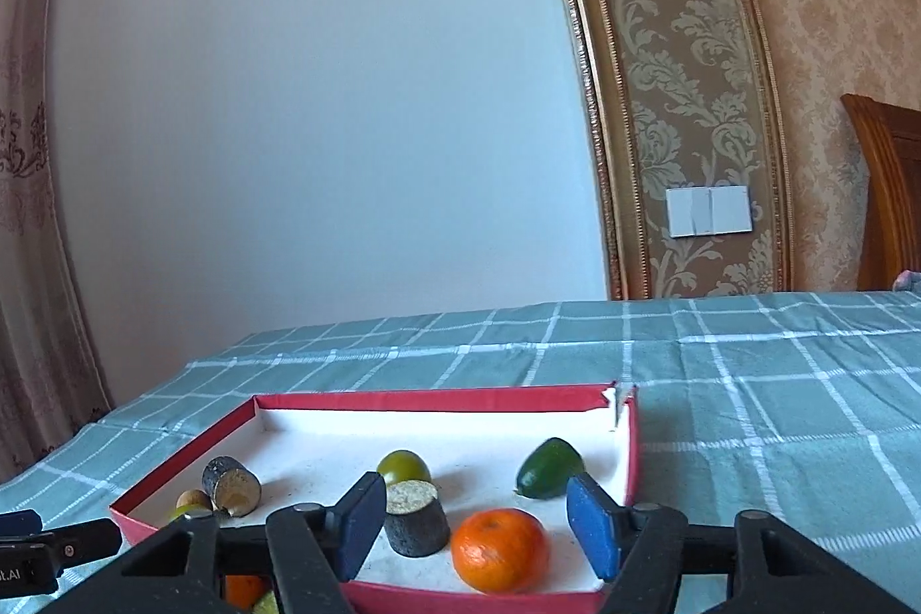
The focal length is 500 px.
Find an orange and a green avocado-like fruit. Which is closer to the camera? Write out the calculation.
Orange: pixel (499, 549), depth ~ 20.5 cm
Green avocado-like fruit: pixel (543, 477), depth ~ 27.2 cm
Depths: 20.5 < 27.2
Answer: orange
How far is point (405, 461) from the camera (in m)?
0.28
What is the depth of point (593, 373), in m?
0.45
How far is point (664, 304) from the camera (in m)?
0.62
